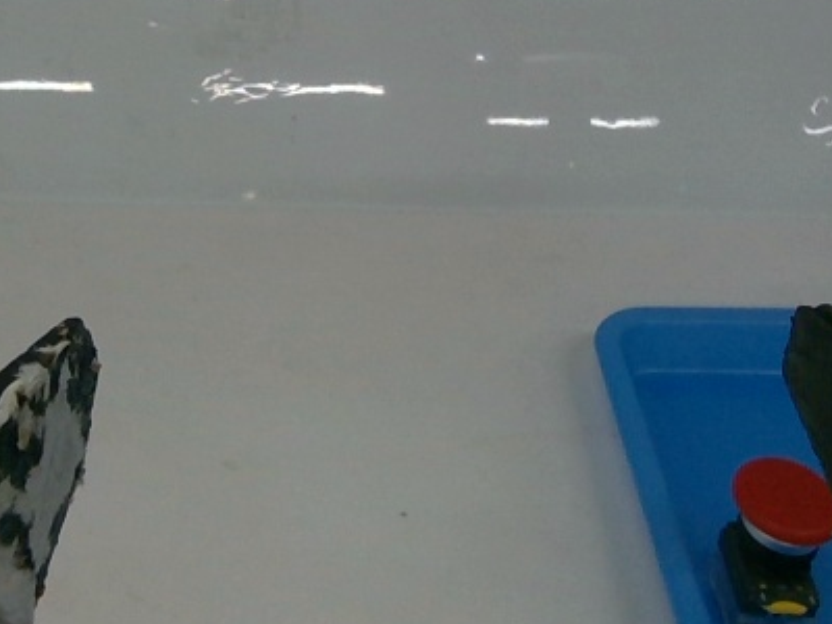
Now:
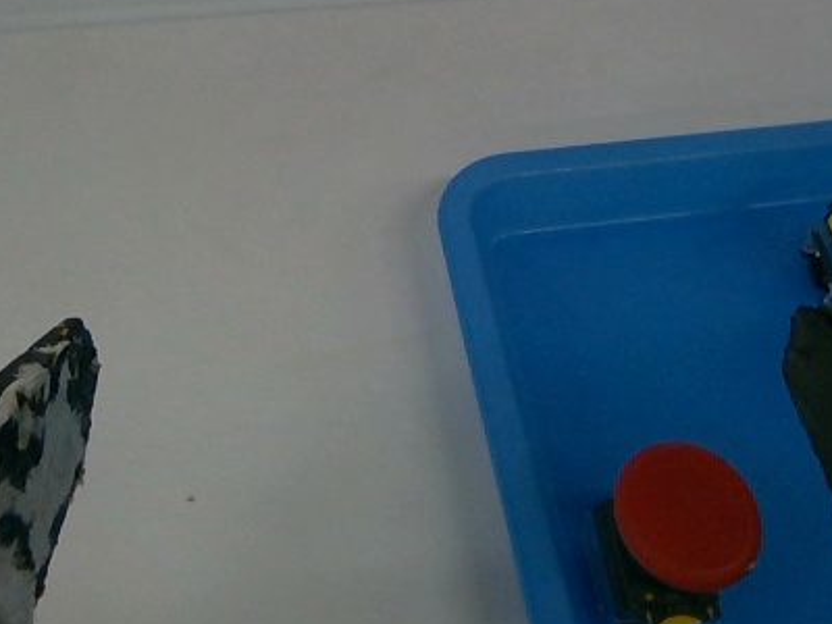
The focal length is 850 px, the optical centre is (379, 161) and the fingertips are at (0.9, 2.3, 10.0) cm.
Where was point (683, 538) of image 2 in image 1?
[784, 512]
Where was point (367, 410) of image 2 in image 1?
[539, 475]
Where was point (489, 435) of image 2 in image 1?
[638, 479]
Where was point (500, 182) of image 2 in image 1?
[643, 324]
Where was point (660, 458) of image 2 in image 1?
[762, 466]
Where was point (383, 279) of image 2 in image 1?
[551, 390]
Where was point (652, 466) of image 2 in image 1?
[757, 470]
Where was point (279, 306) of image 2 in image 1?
[470, 400]
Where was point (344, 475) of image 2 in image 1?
[522, 516]
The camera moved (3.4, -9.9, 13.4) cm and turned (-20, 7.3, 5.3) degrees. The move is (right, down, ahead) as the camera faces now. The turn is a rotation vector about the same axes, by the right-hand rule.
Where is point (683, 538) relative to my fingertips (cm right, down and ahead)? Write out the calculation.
Match in image 1: (784, 512)
Lens distortion: small
With the camera's turn undone = (784, 512) rotated by (20, -7.3, -5.3) degrees = (650, 160)
Disparity in y = 160 - 538 = -378 px
Pixels from centre = 160 - 161 = -1 px
Depth = (focal length × move down - pixels from centre × move ahead) / disparity = (850 × (-9.9) - (-1) × 13.4) / (-378) = (-8415 - (-13.4)) / (-378) = -8401.6 / (-378) = 22.2 cm
Right of the camera = (x - centre x) × depth / focal length = (683 - 379) × 22.2 / 850 = 7.9 cm
Down from the camera = (y - centre y) × depth / focal length = (538 - 161) × 22.2 / 850 = 9.8 cm
From the fingertips = (right, down, depth) - fingertips = (7.9, 9.8, 22.2) - (0.9, 2.3, 10.0) = (7.0, 7.5, 12.2) cm
Between the fingers? no
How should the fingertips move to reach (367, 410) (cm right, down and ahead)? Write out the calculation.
Match in image 1: (539, 475)
Lens distortion: small
With the camera's turn undone = (539, 475) rotated by (20, -7.3, -5.3) degrees = (435, 153)
Disparity in y = 153 - 410 = -257 px
Pixels from centre = 153 - 161 = -8 px
Depth = (focal length × move down - pixels from centre × move ahead) / disparity = (850 × (-9.9) - (-8) × 13.4) / (-257) = (-8415 - (-107.2)) / (-257) = -8307.8 / (-257) = 32.3 cm
Right of the camera = (x - centre x) × depth / focal length = (367 - 379) × 32.3 / 850 = -0.5 cm
Down from the camera = (y - centre y) × depth / focal length = (410 - 161) × 32.3 / 850 = 9.5 cm
From the fingertips = (right, down, depth) - fingertips = (-0.5, 9.5, 32.3) - (0.9, 2.3, 10.0) = (-1.4, 7.2, 22.3) cm
Between the fingers? no
